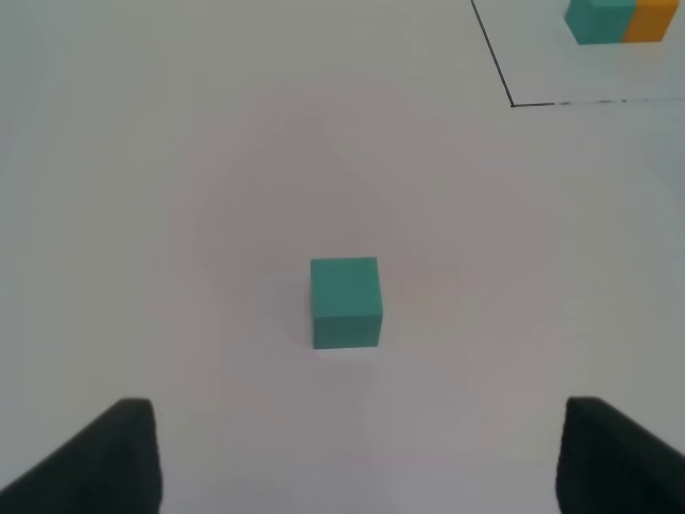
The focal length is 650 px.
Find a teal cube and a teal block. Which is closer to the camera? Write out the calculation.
Teal cube: pixel (346, 284), depth ≈ 33.7 cm
Teal block: pixel (597, 21), depth ≈ 51.9 cm
Depths: 33.7 < 51.9
Answer: teal cube
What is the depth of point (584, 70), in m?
0.503
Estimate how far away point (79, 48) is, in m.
0.509
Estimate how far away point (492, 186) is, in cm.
43.0
